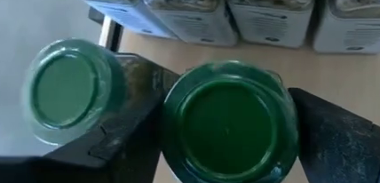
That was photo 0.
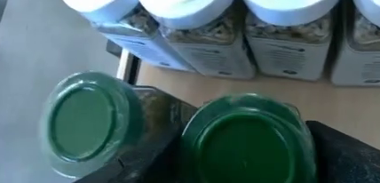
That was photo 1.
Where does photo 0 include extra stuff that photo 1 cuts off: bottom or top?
bottom
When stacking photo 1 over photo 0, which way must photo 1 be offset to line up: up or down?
up
